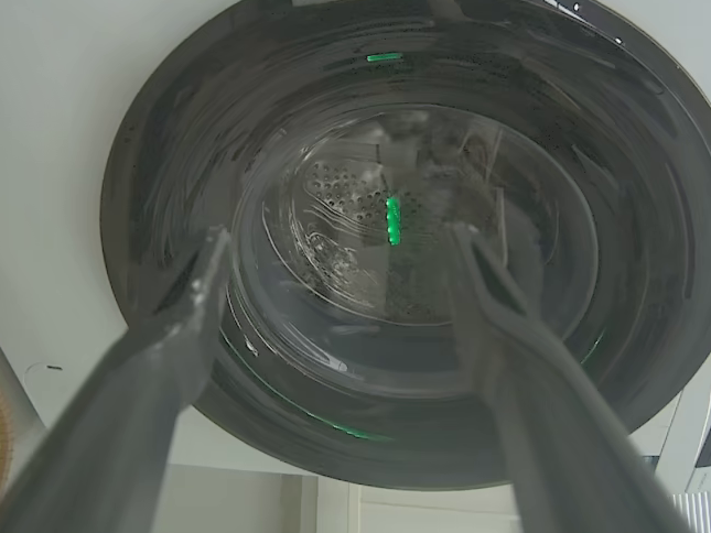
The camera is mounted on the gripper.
Q: How far away does the point at (x=262, y=234) sit from the point where this was shot?
A: 489 millimetres
Q: Relative to the camera, is the point at (x=423, y=445) farther off than the point at (x=383, y=41)? (yes/no)
A: yes
Q: How far is the point at (x=410, y=111) from where the picture was taken?
A: 415 millimetres
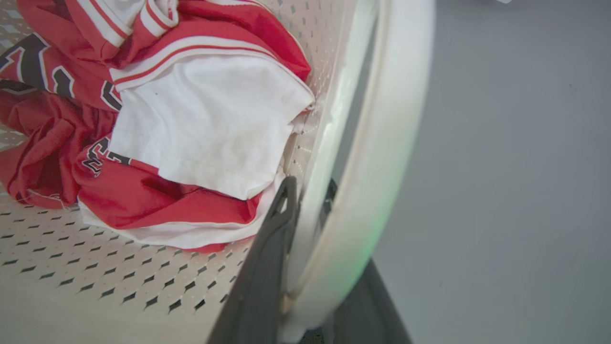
Q: How far away does the point at (x=143, y=184) sit from the point where this was shot?
A: 180 millimetres
Q: Relative to the camera, is the point at (x=469, y=42) farther off than the point at (x=171, y=125)? (yes/no)
A: yes
Q: How far is the point at (x=479, y=129) from where the picture was taken?
A: 367 millimetres
